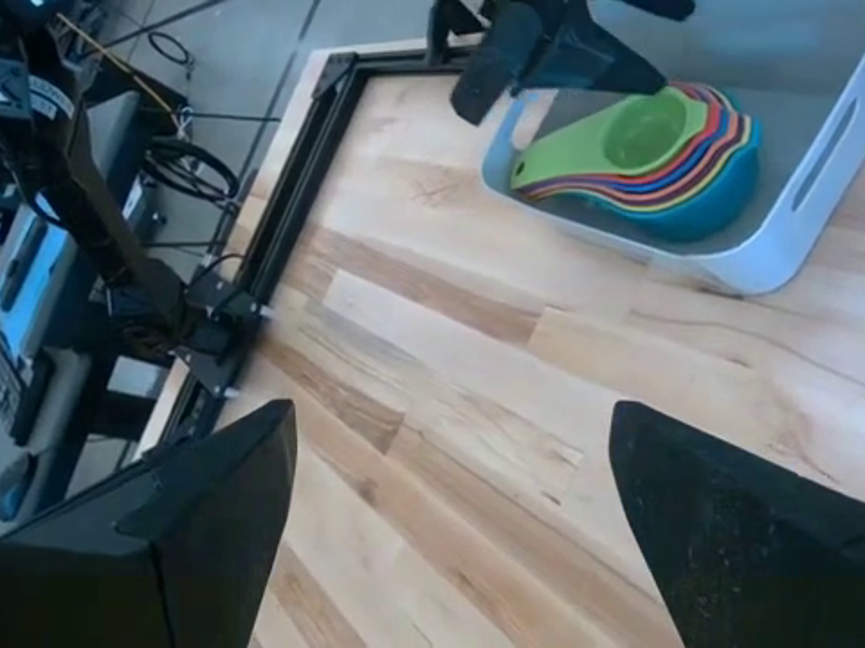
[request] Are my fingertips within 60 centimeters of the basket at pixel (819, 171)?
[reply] Yes.
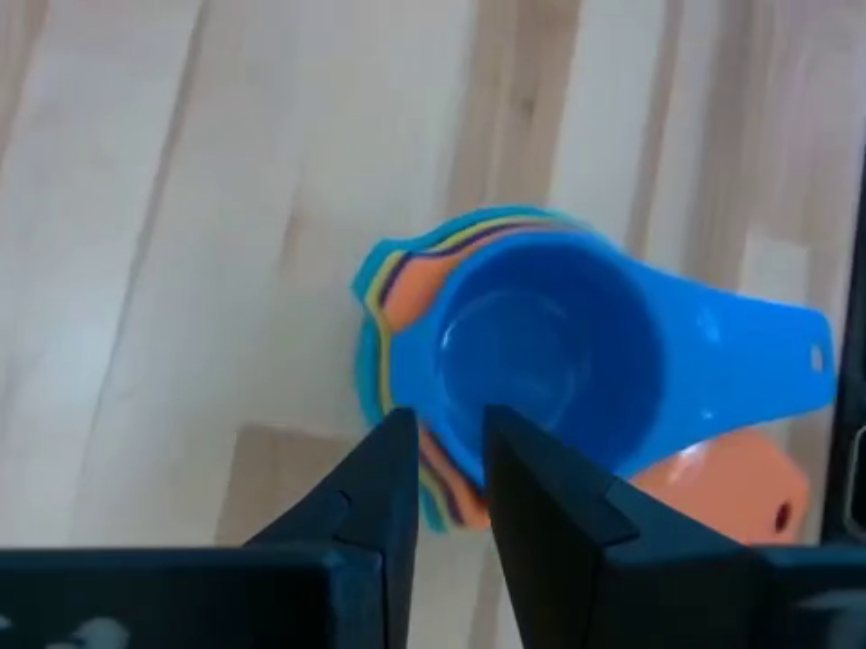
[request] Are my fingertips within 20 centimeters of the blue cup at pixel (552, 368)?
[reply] Yes.
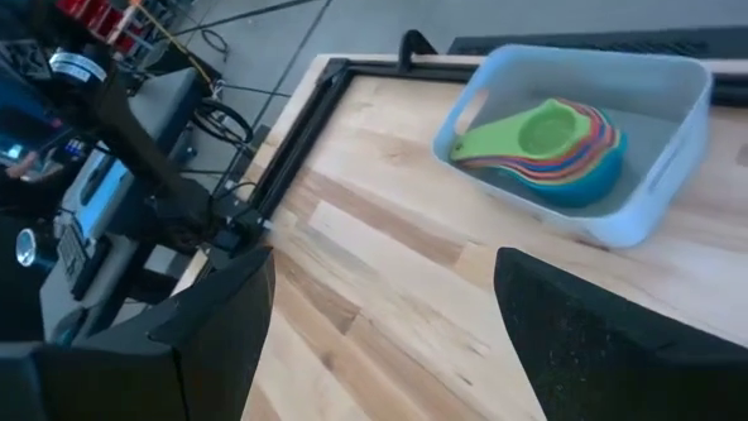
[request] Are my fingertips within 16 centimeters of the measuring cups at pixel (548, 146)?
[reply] No.
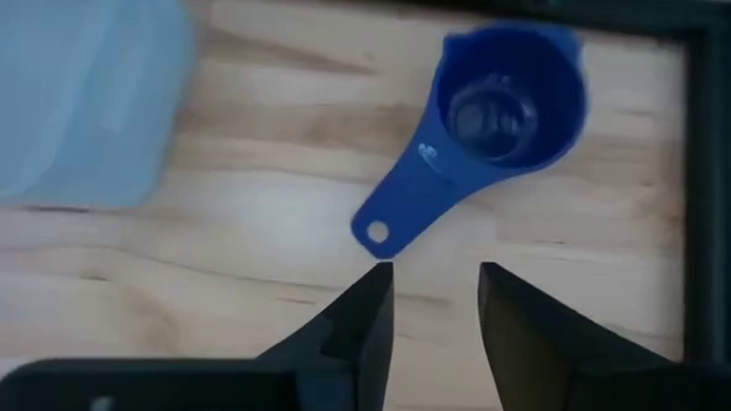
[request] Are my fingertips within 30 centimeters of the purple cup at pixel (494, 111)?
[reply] Yes.
